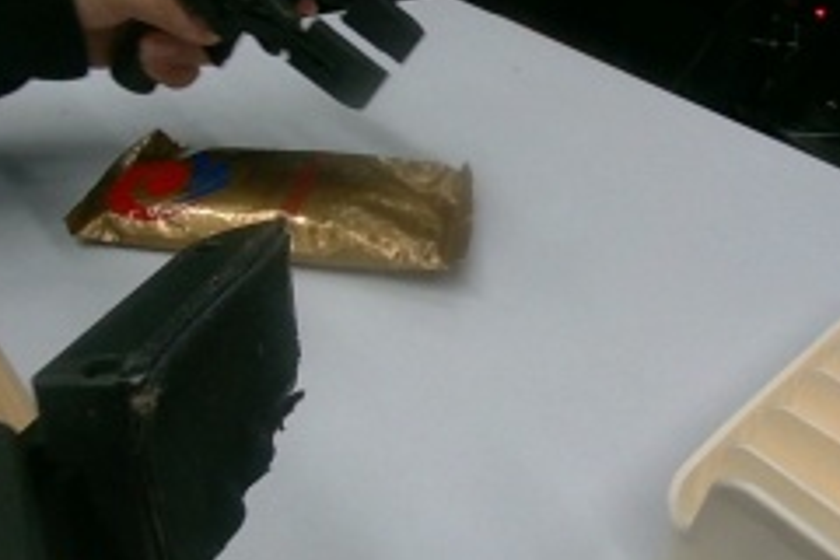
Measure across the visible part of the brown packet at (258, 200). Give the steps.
True span ≈ 19.2 cm
Edges: (99, 184), (472, 223)
Apparent span = √((472 − 99)² + (223 − 184)²) = 375 px
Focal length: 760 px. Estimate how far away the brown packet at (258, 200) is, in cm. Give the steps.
Distance = focal length × true span ÷ apparent span = 760 × 19.2 ÷ 375 = 38.9 cm
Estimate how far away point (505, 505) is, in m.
0.282
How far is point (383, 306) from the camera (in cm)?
36.8
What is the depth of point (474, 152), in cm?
51.0
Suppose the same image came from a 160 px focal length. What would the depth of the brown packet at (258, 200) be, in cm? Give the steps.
Distance = focal length × true span ÷ apparent span = 160 × 19.2 ÷ 375 = 8.2 cm
